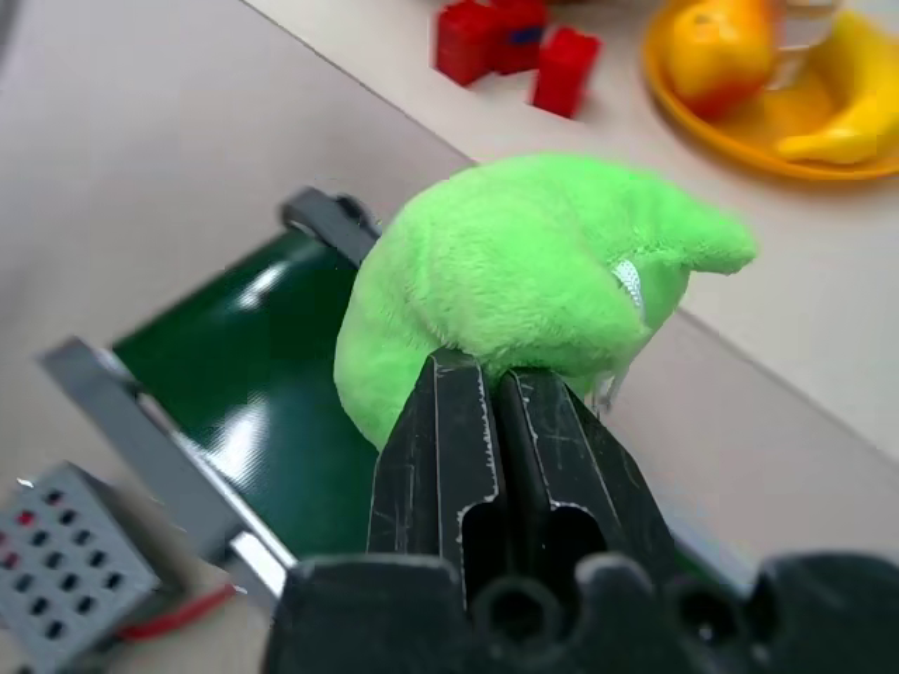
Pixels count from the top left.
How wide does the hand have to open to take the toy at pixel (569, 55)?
30 millimeters
